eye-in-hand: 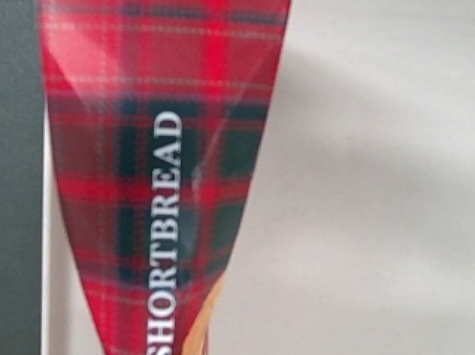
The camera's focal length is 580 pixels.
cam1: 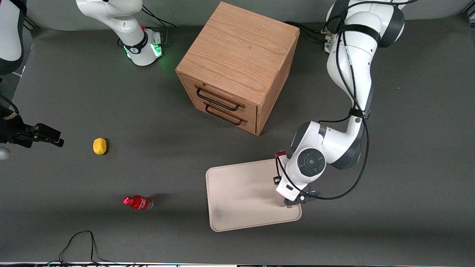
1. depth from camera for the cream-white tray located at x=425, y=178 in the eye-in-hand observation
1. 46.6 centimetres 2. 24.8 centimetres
2
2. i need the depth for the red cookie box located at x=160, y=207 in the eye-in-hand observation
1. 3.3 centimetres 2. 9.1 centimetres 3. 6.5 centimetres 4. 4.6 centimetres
2
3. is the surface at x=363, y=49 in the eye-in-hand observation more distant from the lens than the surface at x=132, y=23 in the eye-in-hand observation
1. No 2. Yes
2
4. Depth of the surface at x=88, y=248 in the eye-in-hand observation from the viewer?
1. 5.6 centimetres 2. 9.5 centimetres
2
